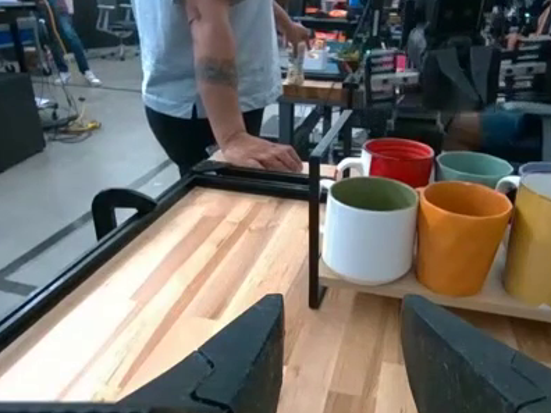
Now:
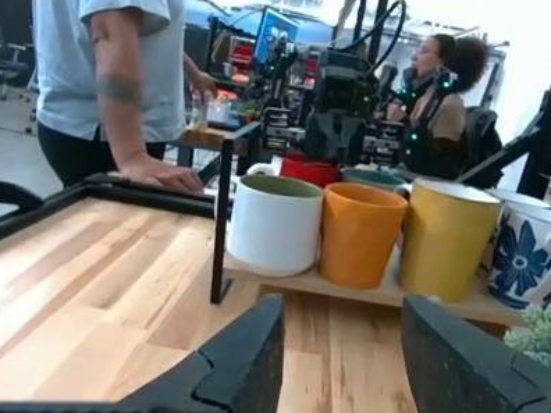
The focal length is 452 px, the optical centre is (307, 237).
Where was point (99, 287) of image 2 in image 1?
[209, 293]
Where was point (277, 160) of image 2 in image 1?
[367, 155]
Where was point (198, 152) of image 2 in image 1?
[298, 106]
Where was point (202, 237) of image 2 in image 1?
[301, 225]
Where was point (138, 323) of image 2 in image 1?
hidden
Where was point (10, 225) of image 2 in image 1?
[131, 231]
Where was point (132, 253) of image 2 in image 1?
[237, 252]
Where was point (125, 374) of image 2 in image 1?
hidden
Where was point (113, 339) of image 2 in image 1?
hidden
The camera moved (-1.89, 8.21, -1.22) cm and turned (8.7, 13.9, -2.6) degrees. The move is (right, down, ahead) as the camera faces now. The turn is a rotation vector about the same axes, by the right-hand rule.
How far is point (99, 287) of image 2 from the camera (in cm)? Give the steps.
Match in image 1: (209, 293)
Lens distortion: small
Corrected for the turn = (209, 293) rotated by (-8.7, -13.9, 2.6) degrees = (75, 366)
Shift in y = 366 - 287 = 79 px
Pixels from centre = 366 - 237 = 129 px
Depth = (focal length × move down - pixels from centre × move ahead) / shift = (452 × 8.21 - 129 × (-1.22)) / 79 = (3710.92 - (-157.38)) / 79 = 3868.3 / 79 = 49.0 cm
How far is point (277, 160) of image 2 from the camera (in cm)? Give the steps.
Match in image 1: (367, 155)
Lens distortion: small
Corrected for the turn = (367, 155) rotated by (-8.7, -13.9, 2.6) degrees = (259, 225)
Shift in y = 225 - 160 = 65 px
Pixels from centre = 225 - 237 = -12 px
Depth = (focal length × move down - pixels from centre × move ahead) / shift = (452 × 8.21 - (-12) × (-1.22)) / 65 = (3710.92 - 14.64) / 65 = 3696.28 / 65 = 56.9 cm
